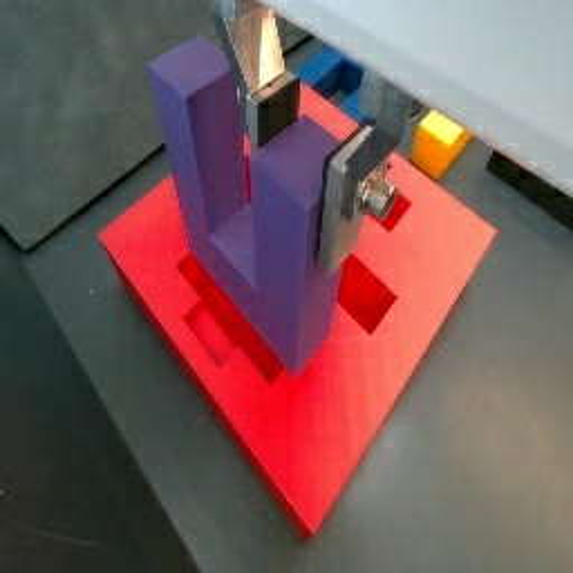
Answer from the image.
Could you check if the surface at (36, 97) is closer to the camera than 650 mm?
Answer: Yep
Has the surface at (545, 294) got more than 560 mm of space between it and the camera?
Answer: Nope
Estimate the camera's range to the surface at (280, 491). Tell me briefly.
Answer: Close to 204 mm.
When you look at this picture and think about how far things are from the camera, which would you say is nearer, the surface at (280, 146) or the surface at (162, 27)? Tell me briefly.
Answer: The surface at (280, 146).
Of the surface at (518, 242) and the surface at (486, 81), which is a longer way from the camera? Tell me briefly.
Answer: Looks like the surface at (518, 242).
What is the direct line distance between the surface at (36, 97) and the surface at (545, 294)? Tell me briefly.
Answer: 498 mm or so.
